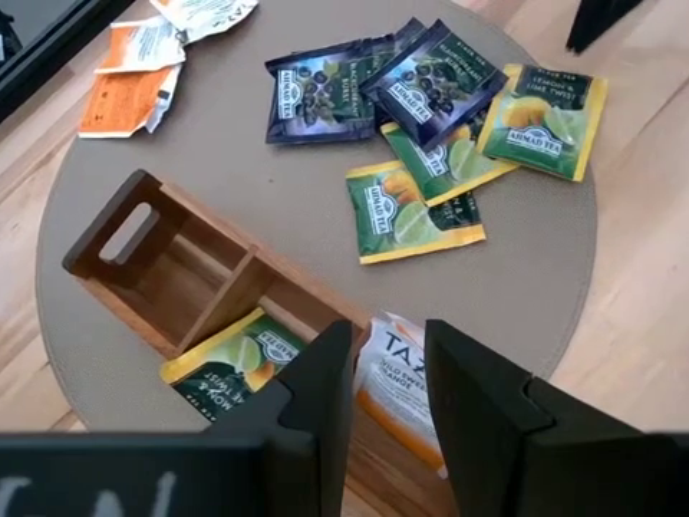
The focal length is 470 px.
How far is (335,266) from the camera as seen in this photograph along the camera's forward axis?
11.42 inches

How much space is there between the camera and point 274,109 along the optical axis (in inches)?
12.51

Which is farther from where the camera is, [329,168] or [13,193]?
[13,193]

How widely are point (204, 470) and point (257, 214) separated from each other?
28.5 cm

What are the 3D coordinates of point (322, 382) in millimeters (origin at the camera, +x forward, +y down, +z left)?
(73, 20, 4)

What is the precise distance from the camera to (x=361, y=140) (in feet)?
1.03

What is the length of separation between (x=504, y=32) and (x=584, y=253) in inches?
6.55

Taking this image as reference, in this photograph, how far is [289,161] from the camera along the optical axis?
320 millimetres

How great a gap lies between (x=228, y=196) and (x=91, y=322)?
0.410 feet

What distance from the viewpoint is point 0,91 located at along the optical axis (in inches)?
14.69

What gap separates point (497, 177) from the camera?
28.8 centimetres

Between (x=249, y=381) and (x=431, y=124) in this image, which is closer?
(x=249, y=381)

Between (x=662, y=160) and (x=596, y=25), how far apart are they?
9.2cm

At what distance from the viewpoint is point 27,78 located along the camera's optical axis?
38.0 centimetres

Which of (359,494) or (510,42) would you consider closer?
(359,494)

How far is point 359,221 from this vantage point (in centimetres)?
28.9

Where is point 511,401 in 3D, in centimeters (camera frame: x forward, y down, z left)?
(6.6, 2.0, -2.4)

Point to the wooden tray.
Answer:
[195, 310]

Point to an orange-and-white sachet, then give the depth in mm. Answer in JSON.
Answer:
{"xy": [391, 376], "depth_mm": 203}
